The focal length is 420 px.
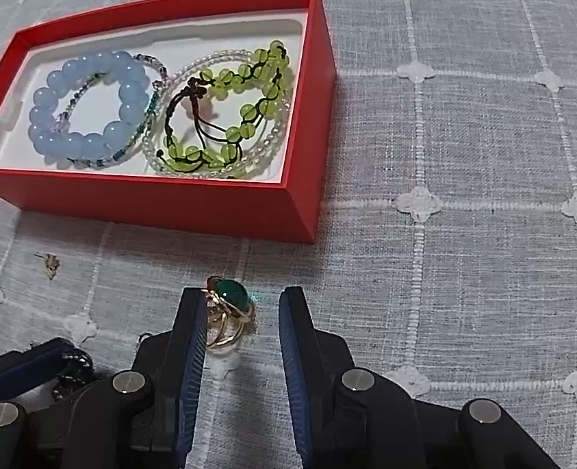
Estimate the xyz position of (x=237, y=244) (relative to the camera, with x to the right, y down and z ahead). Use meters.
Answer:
(-0.022, 0.004, 0.179)

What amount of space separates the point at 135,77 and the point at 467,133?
15.4 cm

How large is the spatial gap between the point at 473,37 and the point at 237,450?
227 millimetres

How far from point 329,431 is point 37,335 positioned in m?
0.172

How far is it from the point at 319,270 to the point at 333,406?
0.094 m

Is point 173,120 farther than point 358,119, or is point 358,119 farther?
point 358,119

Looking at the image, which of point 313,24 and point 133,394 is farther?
point 313,24

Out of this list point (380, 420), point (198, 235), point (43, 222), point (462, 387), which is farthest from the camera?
point (43, 222)

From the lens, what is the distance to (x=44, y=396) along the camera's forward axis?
162 mm

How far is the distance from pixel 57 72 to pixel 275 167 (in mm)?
136

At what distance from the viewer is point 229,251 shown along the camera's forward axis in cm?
17.9

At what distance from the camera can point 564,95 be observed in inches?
6.69

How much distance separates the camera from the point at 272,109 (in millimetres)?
149

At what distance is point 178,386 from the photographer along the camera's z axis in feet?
0.241

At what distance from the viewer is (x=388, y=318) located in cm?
15.6

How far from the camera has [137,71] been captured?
0.174 meters

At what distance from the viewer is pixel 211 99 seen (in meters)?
0.161

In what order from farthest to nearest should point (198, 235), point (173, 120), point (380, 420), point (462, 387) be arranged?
1. point (198, 235)
2. point (173, 120)
3. point (462, 387)
4. point (380, 420)

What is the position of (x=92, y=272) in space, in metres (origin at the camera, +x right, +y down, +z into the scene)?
(-0.094, 0.020, 0.188)

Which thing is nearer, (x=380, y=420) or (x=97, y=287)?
(x=380, y=420)

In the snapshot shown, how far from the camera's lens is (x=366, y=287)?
163 millimetres

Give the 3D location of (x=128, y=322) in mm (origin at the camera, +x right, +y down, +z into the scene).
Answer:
(-70, 40, 176)

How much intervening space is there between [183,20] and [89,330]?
6.00 inches
